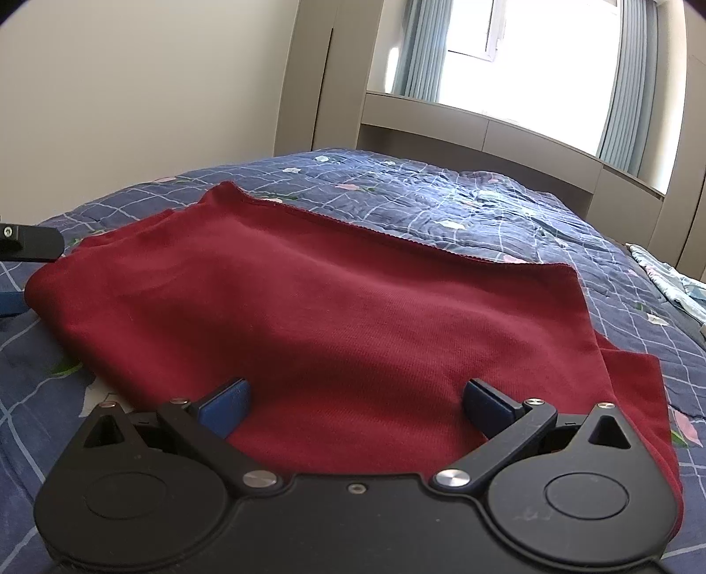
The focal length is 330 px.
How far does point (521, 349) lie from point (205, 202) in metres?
0.322

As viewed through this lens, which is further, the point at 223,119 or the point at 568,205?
the point at 568,205

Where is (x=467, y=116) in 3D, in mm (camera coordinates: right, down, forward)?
(591, -1001, 1494)

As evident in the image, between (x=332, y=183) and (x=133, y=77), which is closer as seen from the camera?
(x=332, y=183)

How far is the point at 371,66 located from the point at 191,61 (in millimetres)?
982

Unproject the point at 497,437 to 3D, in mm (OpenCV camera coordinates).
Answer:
(34, 33, 71)

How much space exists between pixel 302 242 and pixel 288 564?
28.3 centimetres

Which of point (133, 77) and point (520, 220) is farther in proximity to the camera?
point (133, 77)

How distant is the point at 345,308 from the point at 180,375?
0.334 feet

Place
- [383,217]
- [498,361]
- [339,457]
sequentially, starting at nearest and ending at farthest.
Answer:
[339,457], [498,361], [383,217]

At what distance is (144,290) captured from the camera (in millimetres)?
185

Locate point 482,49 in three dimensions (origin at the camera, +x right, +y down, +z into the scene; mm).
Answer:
(889, -1802, 1693)

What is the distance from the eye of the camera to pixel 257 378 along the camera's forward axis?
0.153 meters

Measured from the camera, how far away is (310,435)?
12.9 centimetres

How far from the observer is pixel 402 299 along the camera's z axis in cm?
21.6

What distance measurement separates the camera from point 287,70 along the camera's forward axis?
5.381 ft

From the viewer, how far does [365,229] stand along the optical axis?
31.6 cm

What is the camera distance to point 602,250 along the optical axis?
58.4 centimetres

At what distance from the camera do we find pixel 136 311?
0.566 ft

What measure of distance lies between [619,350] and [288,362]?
243mm

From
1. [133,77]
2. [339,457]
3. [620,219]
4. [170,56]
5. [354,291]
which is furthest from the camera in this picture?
[620,219]

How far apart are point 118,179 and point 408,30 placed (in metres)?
1.981

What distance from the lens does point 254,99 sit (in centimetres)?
153.8
